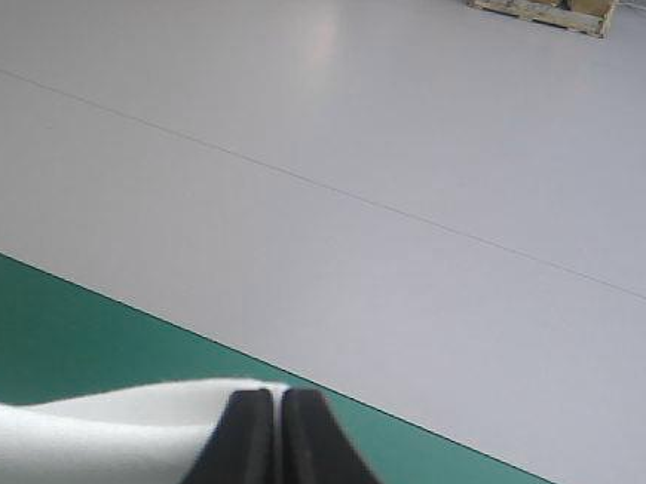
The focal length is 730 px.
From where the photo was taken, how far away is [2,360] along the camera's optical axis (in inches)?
25.52

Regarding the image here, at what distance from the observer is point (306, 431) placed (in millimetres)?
101

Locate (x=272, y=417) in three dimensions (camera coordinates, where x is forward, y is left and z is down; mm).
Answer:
(107, 7, 26)

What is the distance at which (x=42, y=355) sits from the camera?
664 millimetres

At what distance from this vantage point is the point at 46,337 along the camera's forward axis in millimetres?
682

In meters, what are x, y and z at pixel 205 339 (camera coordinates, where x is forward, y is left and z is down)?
(0.712, 0.115, 0.096)

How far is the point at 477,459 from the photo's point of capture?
2.256 feet

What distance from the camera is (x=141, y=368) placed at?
0.678 m

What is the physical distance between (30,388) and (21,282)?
5.67 inches

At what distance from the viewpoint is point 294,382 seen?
28.14 inches

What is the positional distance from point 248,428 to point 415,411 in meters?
0.672

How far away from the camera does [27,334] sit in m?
0.679

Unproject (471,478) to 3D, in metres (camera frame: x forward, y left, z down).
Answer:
(0.669, -0.131, 0.211)

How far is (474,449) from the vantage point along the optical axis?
2.377ft
